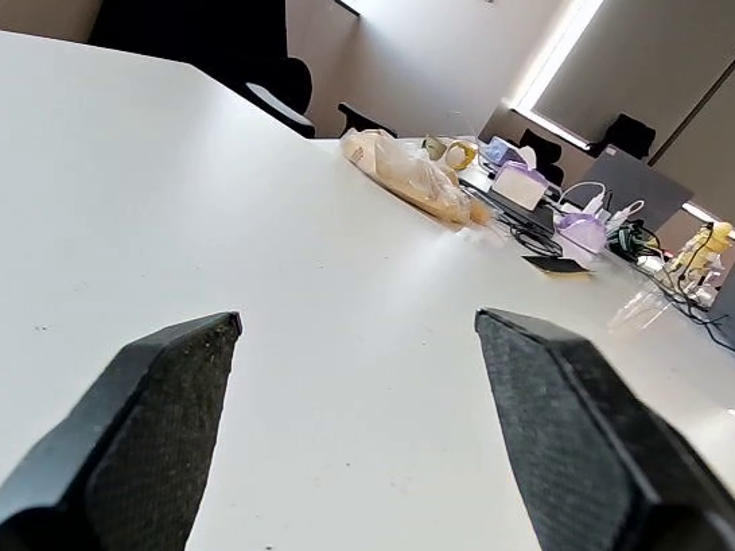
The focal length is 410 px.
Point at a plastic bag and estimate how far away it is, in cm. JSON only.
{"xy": [428, 185], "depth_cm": 54.3}
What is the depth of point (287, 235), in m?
0.32
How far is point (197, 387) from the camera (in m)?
0.08
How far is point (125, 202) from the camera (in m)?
0.26
